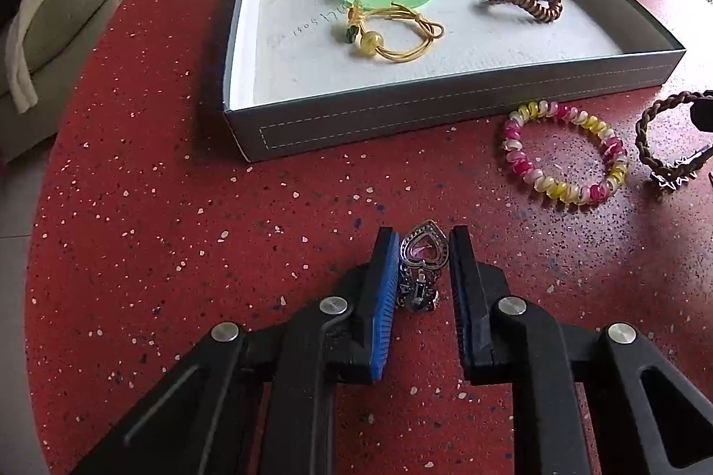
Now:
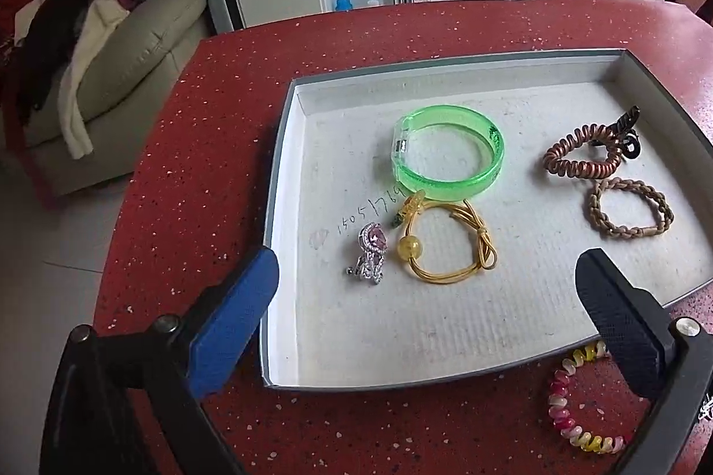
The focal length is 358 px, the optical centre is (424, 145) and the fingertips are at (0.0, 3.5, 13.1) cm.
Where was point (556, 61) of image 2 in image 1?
out of view
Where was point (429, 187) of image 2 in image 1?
out of view
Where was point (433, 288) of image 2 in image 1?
[382, 62]
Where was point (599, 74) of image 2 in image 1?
out of view
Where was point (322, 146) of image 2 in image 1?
out of view
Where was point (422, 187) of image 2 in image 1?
out of view
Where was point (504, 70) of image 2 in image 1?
out of view
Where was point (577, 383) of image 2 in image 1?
[528, 138]
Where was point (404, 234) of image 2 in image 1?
[354, 26]
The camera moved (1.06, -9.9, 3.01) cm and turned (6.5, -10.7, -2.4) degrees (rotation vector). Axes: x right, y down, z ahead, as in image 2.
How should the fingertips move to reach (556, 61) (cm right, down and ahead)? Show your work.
Match in image 1: out of view, so can't triangulate
Depth by eye ≈ 28.0 cm
Right of the camera ≈ 11.1 cm
Down from the camera ≈ -7.0 cm
Offset = (right, down, depth) - fingertips = (11.1, -7.0, 28.0) - (0.0, 3.5, 13.1) = (11.1, -10.5, 14.9) cm
If I closed now, would that point be between the fingertips? no
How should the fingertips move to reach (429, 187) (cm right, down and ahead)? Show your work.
Match in image 1: out of view, so can't triangulate
Depth by eye ≈ 20.4 cm
Right of the camera = (x - centre x) * depth / focal length = (429 - 424) * 20.4 / 358 = 0.3 cm
Down from the camera = (y - centre y) * depth / focal length = (187 - 145) * 20.4 / 358 = 2.4 cm
Offset = (right, down, depth) - fingertips = (0.3, 2.4, 20.4) - (0.0, 3.5, 13.1) = (0.3, -1.1, 7.3) cm
If I closed now, would that point be between the fingertips? no
